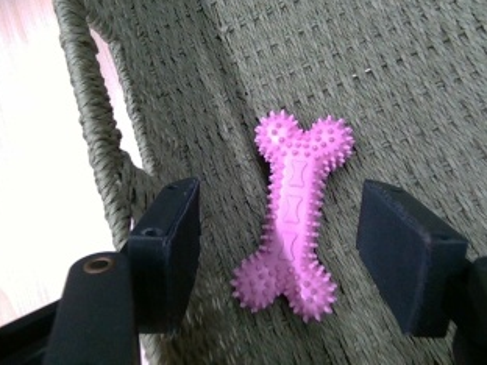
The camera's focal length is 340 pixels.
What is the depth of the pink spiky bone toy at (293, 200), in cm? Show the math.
Real size ≈ 9.3 cm
Edges: (282, 294), (302, 130)
Size in pixels = √((302 - 282)² + (294 - 130)²) = 165 px
Distance = focal length × real size / size in pixels = 340 × 9.3 / 165 = 19.2 cm
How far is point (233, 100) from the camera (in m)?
0.24
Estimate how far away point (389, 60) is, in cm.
22.4
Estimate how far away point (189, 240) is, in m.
0.09
